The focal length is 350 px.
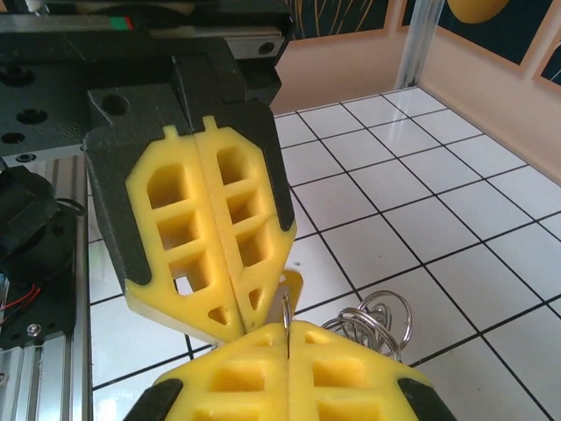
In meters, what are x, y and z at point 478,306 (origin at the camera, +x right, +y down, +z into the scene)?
(0.233, 0.108, 0.403)

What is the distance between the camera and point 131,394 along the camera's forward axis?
337 mm

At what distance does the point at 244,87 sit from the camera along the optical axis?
9.9 centimetres

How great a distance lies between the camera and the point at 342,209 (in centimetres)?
51.2

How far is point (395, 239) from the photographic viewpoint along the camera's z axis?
0.472m

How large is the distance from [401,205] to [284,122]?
28.8 cm

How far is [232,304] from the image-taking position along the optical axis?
9.6 cm

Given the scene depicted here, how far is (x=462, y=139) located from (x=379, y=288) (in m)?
0.382

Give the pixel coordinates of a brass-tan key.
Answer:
[294, 285]

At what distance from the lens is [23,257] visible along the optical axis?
371mm

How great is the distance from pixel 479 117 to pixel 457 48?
14.8 cm

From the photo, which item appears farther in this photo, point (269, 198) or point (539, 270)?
point (539, 270)

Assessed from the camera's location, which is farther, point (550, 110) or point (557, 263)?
point (550, 110)

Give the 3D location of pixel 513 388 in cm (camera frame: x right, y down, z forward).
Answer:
(23.2, 17.3, 34.1)

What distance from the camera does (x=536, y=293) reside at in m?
0.415

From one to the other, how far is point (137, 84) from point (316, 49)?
69.4 cm

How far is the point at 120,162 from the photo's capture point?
0.267ft

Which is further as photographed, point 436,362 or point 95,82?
point 436,362
